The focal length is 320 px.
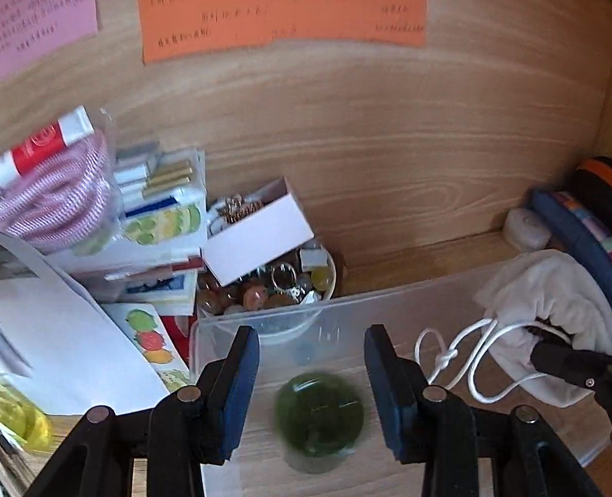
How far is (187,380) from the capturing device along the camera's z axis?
199 millimetres

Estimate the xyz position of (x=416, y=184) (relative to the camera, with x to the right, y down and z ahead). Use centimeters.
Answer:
(10.6, -6.2, 28.8)

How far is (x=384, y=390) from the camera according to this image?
0.082 m

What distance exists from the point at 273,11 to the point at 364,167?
0.150 meters

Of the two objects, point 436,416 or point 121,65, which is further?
point 121,65

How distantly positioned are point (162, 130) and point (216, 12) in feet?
0.308

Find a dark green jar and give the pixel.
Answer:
(318, 418)

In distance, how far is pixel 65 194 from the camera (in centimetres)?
13.0

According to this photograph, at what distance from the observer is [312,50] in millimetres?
193

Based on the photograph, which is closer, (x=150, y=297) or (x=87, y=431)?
(x=87, y=431)

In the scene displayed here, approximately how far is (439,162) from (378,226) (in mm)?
89

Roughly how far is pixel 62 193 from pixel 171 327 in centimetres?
10.1

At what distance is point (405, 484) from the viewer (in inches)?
6.22

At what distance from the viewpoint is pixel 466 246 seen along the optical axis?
1.100ft

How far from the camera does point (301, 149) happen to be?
243 mm

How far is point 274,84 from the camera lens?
0.205 metres

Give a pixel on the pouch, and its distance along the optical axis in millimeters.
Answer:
[550,312], 120 millimeters

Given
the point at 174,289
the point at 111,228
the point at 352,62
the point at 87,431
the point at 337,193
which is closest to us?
the point at 87,431

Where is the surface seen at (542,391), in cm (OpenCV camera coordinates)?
(12.5, 7.5, 12.0)
